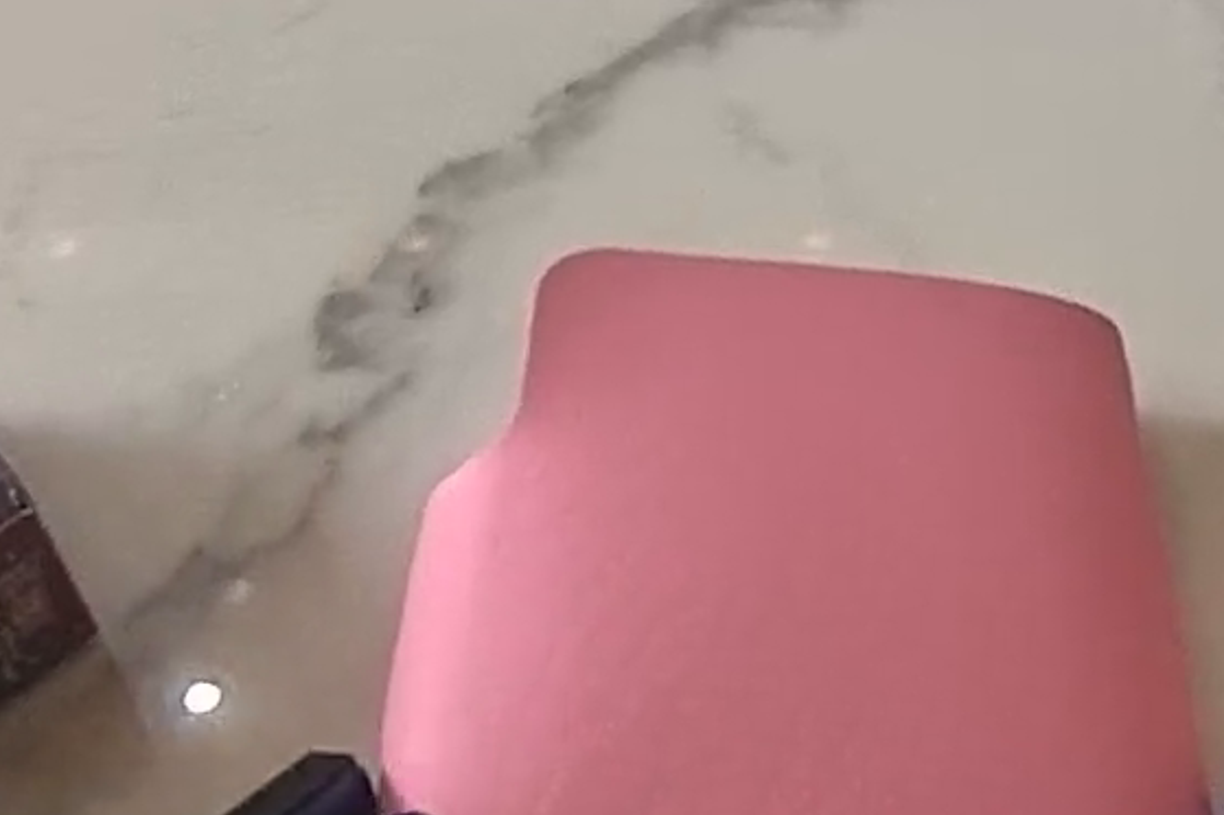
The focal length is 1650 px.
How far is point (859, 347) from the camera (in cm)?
17.6
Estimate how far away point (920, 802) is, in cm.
13.8
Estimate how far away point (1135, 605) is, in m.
0.160
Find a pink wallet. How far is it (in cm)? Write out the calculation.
Pixel: (820, 697)
Edges: (384, 700), (1194, 697)
Size in pixels = √((1194 - 384)² + (700 - 697)²) = 810 px
Real size ≈ 7.7 cm
Distance from the camera = focal length × real size / size in pixels = 1650 × 7.7 / 810 = 15.7 cm
